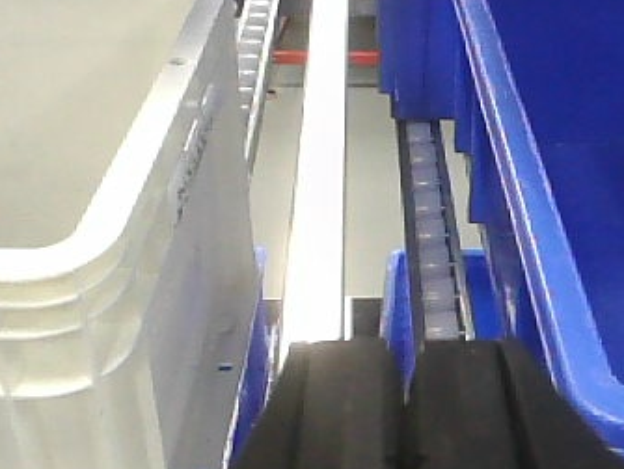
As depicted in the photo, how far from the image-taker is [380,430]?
0.100 metres

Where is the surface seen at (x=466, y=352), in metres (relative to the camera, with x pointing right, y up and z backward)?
(0.019, -0.015, -0.114)

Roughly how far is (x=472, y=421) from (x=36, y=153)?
53.0 cm

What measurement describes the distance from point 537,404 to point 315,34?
828mm

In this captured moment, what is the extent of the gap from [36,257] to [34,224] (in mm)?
335

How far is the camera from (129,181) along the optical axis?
0.340 metres

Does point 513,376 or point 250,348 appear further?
point 250,348

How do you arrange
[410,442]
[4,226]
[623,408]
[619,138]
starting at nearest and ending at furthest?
[410,442] < [623,408] < [4,226] < [619,138]

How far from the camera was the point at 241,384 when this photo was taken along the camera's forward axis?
55.8cm

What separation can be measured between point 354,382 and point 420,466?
0.052 feet

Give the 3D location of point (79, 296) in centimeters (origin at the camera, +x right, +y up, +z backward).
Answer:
(-7.4, -2.0, -30.8)

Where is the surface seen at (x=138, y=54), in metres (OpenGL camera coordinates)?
(-0.101, 0.106, -0.549)

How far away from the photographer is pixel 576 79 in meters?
0.746

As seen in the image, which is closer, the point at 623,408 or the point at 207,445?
the point at 623,408

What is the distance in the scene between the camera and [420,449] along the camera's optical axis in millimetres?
98

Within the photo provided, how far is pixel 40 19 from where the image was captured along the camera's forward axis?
54.3cm

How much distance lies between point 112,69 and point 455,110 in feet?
1.120

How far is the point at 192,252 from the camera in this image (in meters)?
0.441

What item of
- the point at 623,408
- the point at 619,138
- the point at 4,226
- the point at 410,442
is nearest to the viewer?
the point at 410,442

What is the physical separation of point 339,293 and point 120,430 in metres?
0.215

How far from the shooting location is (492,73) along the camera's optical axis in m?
0.539

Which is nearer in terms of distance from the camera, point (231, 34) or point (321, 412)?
point (321, 412)

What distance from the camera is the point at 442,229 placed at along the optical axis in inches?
27.68
